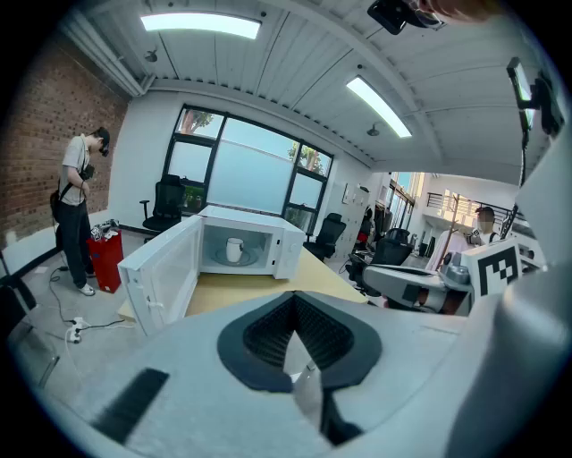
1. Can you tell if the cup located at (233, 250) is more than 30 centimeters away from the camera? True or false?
True.
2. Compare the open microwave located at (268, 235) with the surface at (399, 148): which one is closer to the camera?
The open microwave located at (268, 235).
